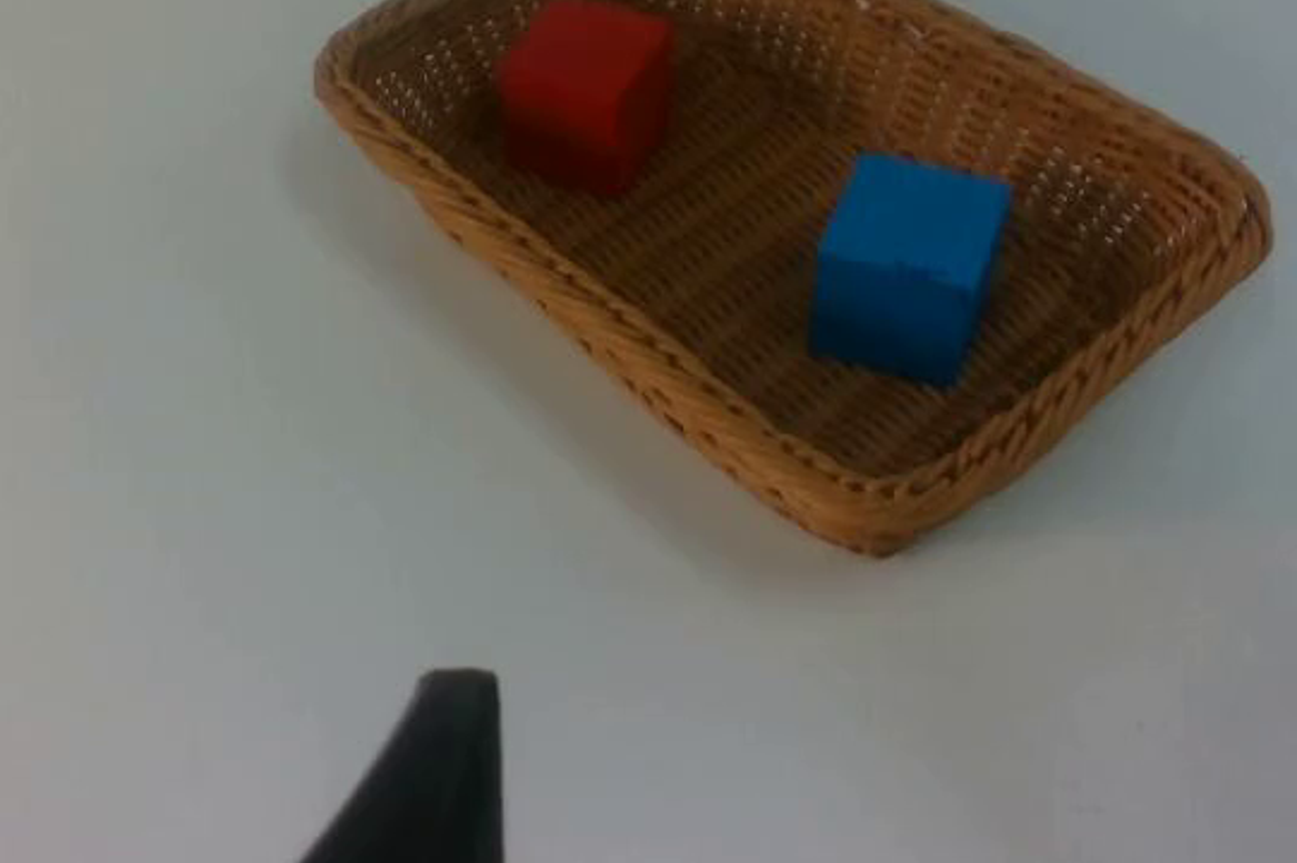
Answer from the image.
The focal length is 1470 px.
Prompt: If the arm swaps the places of the red cube at (586, 80) and the blue cube at (909, 240), which way does the red cube at (586, 80) travel in the image, right or left?
[a] right [b] left
Response: a

Prompt: If the arm slides the blue cube at (909, 240) to the right in the image, does that move it toward or away from the red cube at (586, 80)?
[a] toward [b] away from
Response: b

Prompt: Treating the picture as a map oriented with south at the top, which is further south: the blue cube at (909, 240) or the red cube at (586, 80)?
[a] the blue cube [b] the red cube
Response: b

